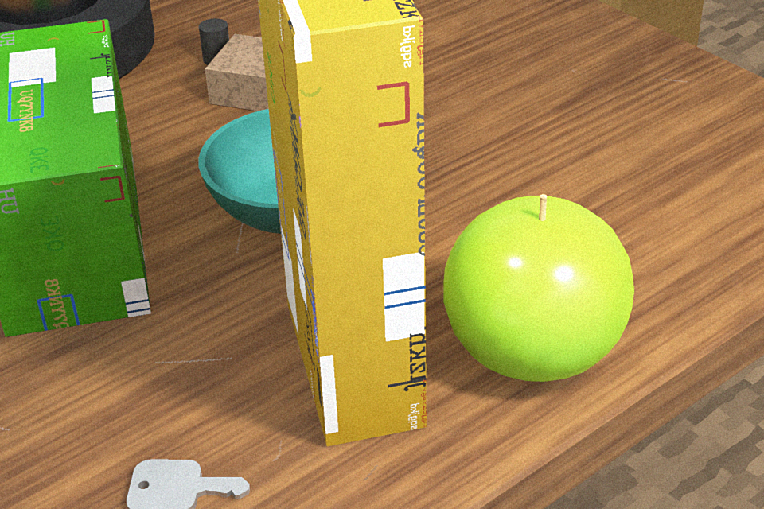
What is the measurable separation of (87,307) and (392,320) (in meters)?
0.150

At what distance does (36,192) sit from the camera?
0.477 metres

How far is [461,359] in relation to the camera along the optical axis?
1.638ft

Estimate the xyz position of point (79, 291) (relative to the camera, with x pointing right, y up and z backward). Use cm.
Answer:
(-12.3, -1.5, -51.0)

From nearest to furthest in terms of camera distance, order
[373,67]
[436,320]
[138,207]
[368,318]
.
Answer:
[373,67]
[368,318]
[436,320]
[138,207]

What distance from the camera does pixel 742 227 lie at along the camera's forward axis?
0.561 metres

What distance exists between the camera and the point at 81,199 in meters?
0.483

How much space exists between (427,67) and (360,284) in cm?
28.5

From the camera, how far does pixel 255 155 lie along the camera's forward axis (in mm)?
594

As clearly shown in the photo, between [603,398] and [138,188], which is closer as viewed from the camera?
[603,398]

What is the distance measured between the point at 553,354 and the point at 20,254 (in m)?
0.211

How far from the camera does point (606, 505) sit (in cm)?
133.8

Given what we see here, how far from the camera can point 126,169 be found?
504 millimetres

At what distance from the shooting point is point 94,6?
0.671 metres

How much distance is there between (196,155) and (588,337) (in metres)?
0.248

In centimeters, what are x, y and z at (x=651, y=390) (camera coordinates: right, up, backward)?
(10.4, -5.3, -48.5)
